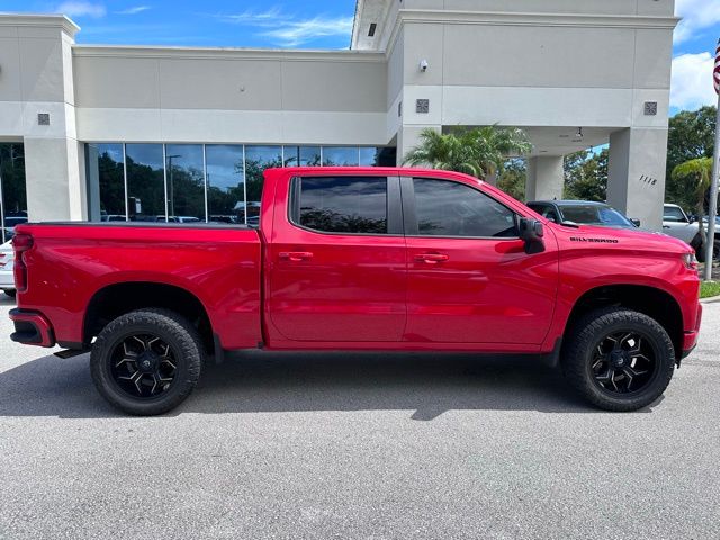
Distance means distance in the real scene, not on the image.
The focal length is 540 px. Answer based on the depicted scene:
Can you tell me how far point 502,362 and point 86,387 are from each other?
422cm

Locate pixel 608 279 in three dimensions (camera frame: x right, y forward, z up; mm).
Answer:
(1993, 4340, -77)

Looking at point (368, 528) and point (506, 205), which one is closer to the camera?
point (368, 528)

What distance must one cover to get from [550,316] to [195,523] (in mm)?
3016

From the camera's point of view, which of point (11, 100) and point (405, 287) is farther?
point (11, 100)

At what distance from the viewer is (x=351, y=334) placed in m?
4.42

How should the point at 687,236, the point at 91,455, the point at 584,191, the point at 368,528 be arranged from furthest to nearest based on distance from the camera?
the point at 584,191 → the point at 687,236 → the point at 91,455 → the point at 368,528

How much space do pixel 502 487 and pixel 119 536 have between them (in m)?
2.14

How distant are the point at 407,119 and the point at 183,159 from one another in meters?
7.79

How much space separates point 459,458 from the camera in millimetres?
3625

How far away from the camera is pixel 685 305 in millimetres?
4414

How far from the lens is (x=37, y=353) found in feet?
20.4

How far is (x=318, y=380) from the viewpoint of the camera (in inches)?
207

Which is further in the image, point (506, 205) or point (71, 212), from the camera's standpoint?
point (71, 212)

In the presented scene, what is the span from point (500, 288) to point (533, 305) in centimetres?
32

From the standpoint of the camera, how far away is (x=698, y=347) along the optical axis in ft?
21.7

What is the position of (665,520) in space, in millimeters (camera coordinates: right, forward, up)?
(1644, 2908, -1348)

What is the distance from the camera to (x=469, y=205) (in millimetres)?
4508

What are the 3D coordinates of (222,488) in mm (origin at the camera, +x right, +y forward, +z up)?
(-822, 3223, -1305)

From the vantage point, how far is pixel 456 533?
279cm

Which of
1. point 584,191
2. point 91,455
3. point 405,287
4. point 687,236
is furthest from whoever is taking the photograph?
point 584,191

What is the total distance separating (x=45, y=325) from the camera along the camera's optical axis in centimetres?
430

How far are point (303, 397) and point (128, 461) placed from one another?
1599mm
